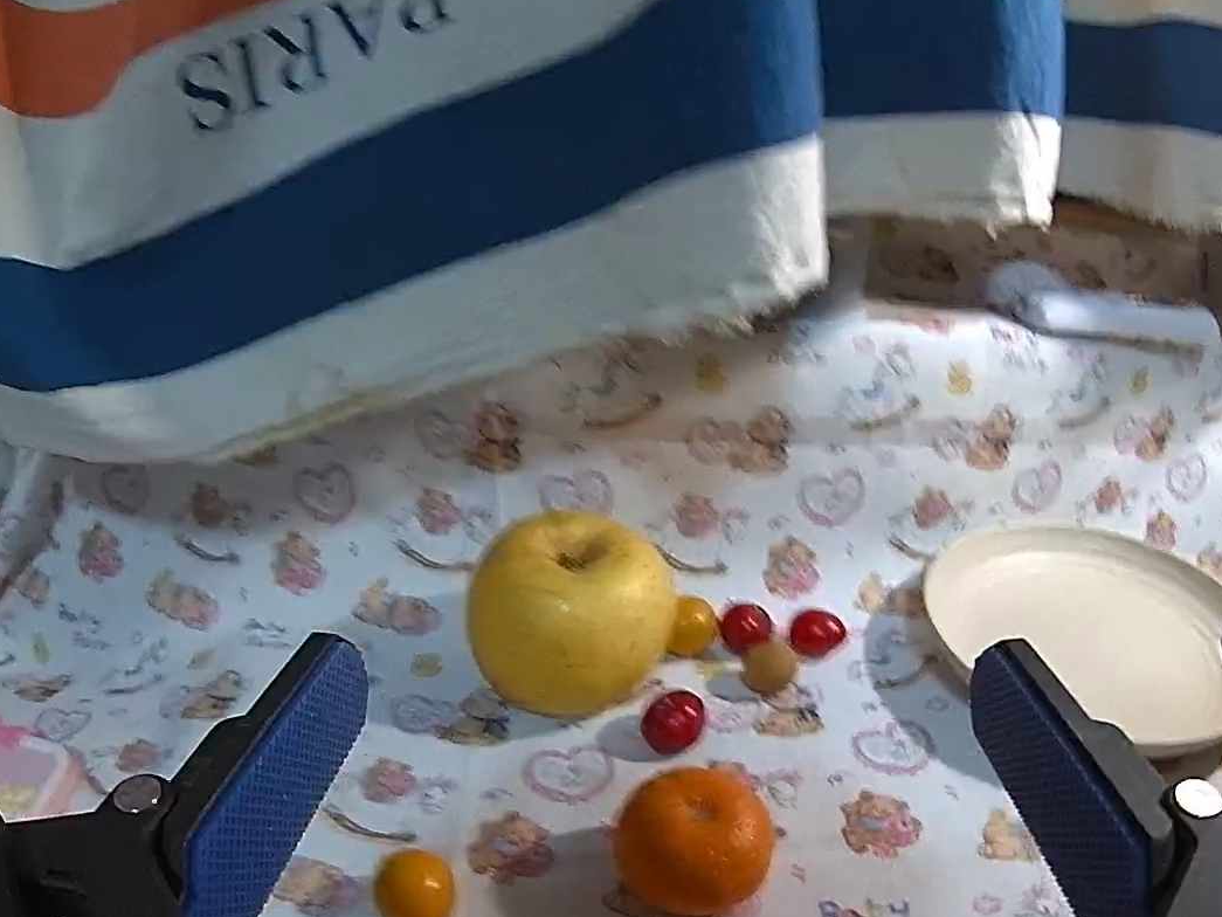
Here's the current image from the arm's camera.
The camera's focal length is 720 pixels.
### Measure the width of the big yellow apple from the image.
8.0 cm

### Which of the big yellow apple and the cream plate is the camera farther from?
the cream plate

